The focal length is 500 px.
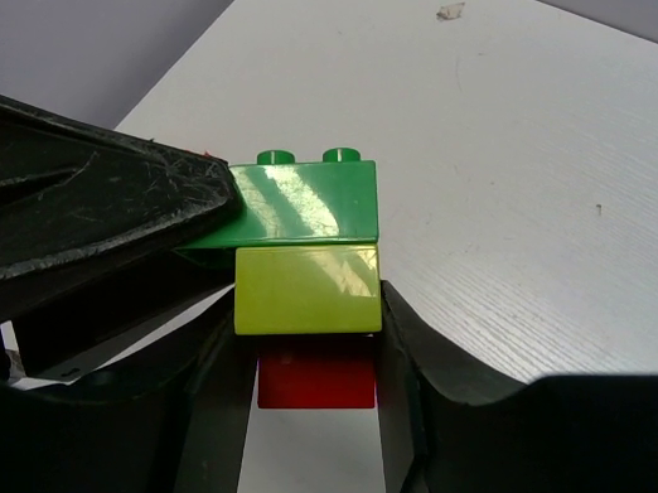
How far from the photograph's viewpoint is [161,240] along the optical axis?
0.103m

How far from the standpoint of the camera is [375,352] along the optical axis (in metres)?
0.120

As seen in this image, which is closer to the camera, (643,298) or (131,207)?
(131,207)

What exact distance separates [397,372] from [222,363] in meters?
0.034

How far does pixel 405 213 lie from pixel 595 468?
42.7cm

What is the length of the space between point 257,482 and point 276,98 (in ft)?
1.265

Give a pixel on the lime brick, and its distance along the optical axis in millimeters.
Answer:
[308,291], 106 millimeters

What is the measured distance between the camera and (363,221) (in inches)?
4.26

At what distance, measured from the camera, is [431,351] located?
91 millimetres

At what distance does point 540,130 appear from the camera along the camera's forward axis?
1.445 ft

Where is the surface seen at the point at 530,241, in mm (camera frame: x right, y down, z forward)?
(168, -4, 408)

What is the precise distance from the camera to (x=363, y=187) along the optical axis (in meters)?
0.110

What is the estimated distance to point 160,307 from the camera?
0.138 metres

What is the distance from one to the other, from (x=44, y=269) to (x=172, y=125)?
1.737 ft

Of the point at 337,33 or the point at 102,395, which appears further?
the point at 337,33

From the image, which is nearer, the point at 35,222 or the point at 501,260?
the point at 35,222

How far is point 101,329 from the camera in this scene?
5.42 inches

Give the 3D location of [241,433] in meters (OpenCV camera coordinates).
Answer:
(-0.021, 0.044, 0.117)

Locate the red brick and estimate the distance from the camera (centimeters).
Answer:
(317, 383), 12.2 centimeters
